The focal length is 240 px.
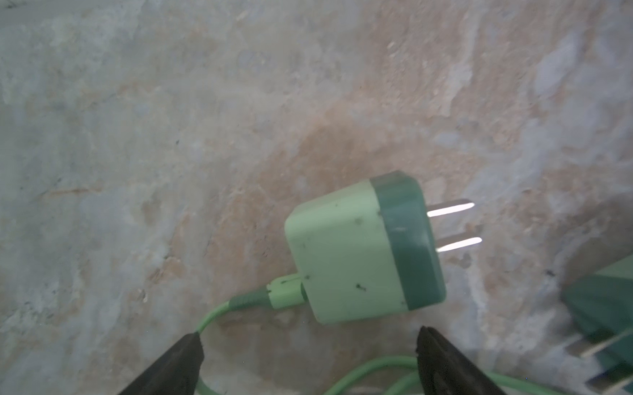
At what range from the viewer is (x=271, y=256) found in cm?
11.1

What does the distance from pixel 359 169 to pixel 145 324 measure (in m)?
0.120

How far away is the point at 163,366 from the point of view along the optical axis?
7.1 centimetres

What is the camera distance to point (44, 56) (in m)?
0.130

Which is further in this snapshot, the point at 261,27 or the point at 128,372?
the point at 261,27

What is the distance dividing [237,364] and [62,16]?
19.9 cm

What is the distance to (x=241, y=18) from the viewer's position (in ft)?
0.433

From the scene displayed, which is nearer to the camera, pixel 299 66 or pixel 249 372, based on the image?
pixel 249 372

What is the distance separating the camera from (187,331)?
0.347 feet

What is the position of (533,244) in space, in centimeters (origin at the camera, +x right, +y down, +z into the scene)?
(9.5, 2.0, 11.1)

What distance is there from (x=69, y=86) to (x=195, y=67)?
69 mm

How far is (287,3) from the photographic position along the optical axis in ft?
0.437

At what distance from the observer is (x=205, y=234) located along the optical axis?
11.3cm

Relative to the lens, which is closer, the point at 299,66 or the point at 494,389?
the point at 494,389

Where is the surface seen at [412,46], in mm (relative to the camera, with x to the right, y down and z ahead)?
(48, -71, 128)

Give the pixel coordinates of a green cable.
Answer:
(215, 314)

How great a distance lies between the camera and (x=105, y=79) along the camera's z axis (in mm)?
127

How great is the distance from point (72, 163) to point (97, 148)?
1.4cm
